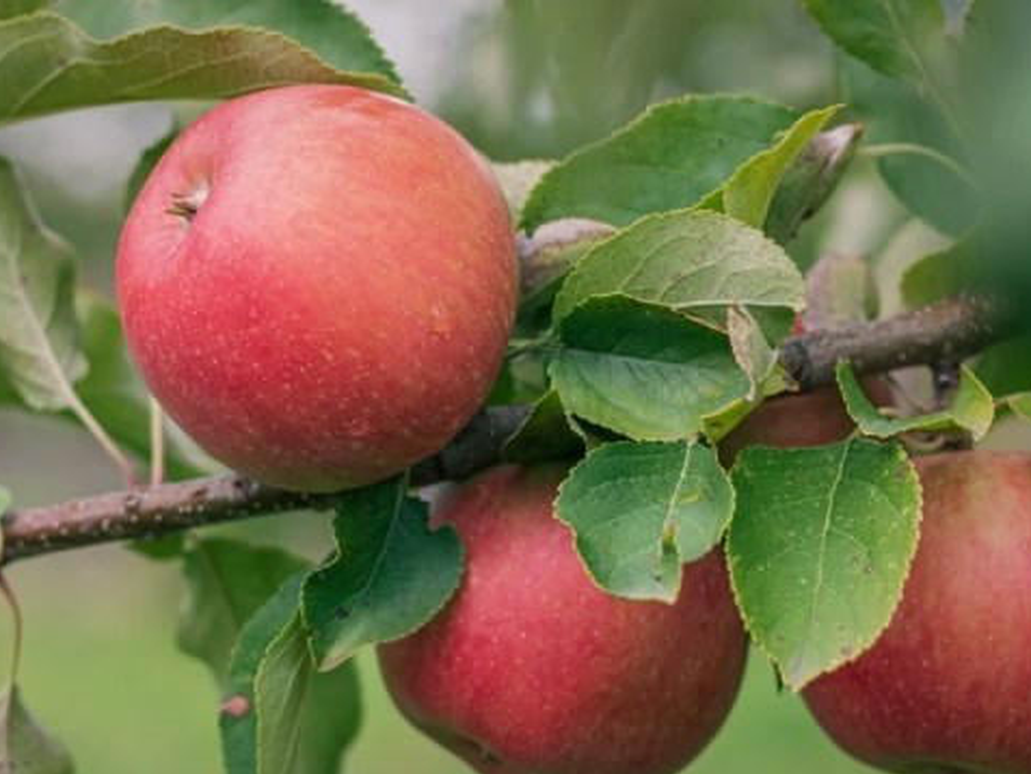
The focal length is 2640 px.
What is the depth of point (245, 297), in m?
0.470
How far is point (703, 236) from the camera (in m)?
0.463
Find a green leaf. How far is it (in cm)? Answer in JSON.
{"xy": [96, 74], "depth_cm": 51.2}
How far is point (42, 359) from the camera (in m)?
0.590
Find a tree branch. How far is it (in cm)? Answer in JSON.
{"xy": [457, 459], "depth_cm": 51.7}
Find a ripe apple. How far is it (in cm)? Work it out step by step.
Position in the image: (318, 284)
Edge pixels: (288, 89), (349, 483)
Span in the image = sqrt((349 - 288)^2 + (483 - 89)^2) = 399 px
True span: about 7.2 cm
Distance = focal length * true span / span in the image = 2640 * 7.2 / 399 = 47.6 cm
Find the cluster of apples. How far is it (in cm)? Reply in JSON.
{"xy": [541, 666], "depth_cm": 50.8}
